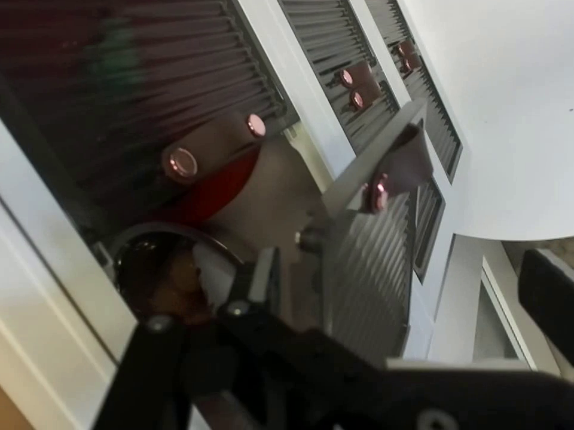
Query: Give the depth of the point at (x=155, y=365) relative to the camera. (in cm) Use a full sentence.
Result: In this image, the depth of the point at (x=155, y=365) is roughly 9.6 centimetres.
Query: Which of the point at (x=488, y=366) and the point at (x=489, y=103) is at the greater distance from the camera? Use a full sentence.
Result: Between the point at (x=488, y=366) and the point at (x=489, y=103), the one lying at greater depth is the point at (x=489, y=103).
Query: Distance from camera to the point at (x=523, y=186) minus distance to the point at (x=322, y=133): what is it in cm? Use a full sentence.
Result: Taking the point at (x=322, y=133) as the reference, the point at (x=523, y=186) is farther away by 47.1 centimetres.
Query: how far away is the point at (x=380, y=412) from the camera in this shot
(in cm) Use a full sentence.
Result: The point at (x=380, y=412) appears at a camera distance of 7.4 centimetres.
Query: How far does the point at (x=72, y=243) lie from the point of view of this shot in cm? Use a full sentence.
Result: From the lens, the point at (x=72, y=243) is about 16.6 centimetres away.
